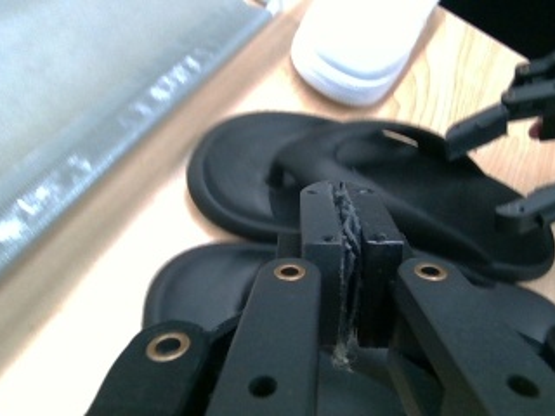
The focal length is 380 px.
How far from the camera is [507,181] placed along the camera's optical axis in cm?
33.9

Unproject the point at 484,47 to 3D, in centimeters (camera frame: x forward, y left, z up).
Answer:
(43.9, -25.0, 19.4)

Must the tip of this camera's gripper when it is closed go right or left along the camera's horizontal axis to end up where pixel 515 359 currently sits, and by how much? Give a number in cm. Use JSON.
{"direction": "right", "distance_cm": 1.7}

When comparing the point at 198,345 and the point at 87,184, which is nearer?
the point at 198,345

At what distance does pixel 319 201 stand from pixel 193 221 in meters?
0.165

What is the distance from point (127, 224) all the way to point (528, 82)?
0.268 m

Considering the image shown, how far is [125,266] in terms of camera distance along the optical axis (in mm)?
231

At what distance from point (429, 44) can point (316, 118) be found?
21.6 centimetres

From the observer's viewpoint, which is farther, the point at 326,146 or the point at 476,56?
the point at 476,56

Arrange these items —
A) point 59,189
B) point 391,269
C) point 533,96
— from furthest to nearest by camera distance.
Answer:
point 59,189 > point 533,96 > point 391,269

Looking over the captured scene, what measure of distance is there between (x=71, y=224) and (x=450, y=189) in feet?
0.862

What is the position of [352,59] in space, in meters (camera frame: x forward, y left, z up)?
(0.291, -0.059, 0.116)

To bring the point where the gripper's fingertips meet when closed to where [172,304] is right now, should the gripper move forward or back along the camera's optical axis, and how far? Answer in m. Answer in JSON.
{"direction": "forward", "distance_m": 0.100}

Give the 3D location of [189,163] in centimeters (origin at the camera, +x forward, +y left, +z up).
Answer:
(25.8, 5.9, 3.0)

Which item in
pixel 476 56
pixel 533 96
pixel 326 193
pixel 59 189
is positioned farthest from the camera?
pixel 476 56

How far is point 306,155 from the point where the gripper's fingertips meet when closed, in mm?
139

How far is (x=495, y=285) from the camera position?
10.53 inches

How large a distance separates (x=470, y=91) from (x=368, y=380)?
32.6cm

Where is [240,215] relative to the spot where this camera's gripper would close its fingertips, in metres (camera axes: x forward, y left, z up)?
(0.132, 0.040, -0.003)

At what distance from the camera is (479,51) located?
432 millimetres

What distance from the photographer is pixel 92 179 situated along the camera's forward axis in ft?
0.813

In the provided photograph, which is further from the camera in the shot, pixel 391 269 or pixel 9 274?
pixel 9 274

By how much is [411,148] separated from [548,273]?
0.522ft

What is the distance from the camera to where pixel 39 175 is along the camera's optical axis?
0.794 ft

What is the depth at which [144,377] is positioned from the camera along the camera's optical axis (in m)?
0.054

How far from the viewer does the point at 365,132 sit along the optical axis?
0.864 ft

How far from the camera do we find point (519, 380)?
1.89 inches
